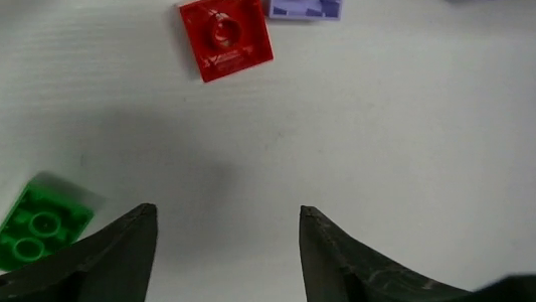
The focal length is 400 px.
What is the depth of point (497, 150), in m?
0.253
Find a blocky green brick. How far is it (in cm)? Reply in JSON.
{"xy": [45, 220], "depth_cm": 18.0}
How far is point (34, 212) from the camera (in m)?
0.177
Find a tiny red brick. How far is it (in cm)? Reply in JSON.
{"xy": [224, 24], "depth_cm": 15.9}
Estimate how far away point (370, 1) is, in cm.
19.0
